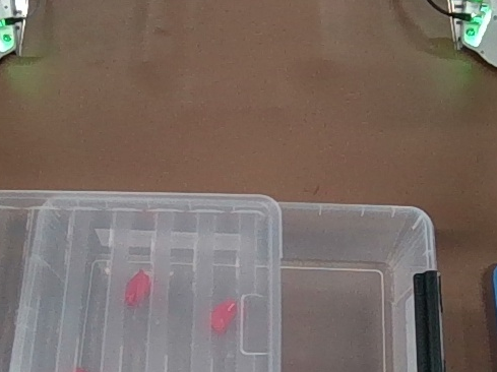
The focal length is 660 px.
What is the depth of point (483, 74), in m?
1.285
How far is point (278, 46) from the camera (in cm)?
130.9
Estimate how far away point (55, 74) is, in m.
1.308
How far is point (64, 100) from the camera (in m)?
1.284
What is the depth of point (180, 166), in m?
1.230
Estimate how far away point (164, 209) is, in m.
0.983
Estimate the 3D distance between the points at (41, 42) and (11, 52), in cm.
6.2
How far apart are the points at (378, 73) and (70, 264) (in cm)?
73.2
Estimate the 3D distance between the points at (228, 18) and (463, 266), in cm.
68.2
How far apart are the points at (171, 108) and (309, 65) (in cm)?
28.6
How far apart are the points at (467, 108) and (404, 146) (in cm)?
15.2
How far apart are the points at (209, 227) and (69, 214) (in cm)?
21.2
